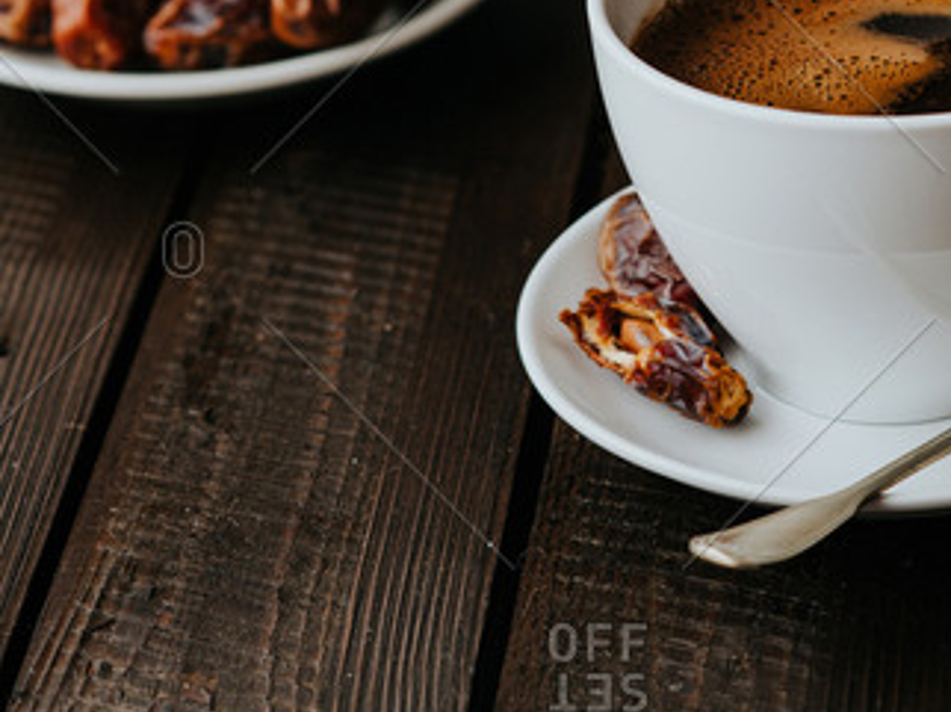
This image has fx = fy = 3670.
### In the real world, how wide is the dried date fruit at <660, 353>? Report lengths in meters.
0.016 meters

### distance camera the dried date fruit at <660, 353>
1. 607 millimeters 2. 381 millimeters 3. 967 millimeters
1.

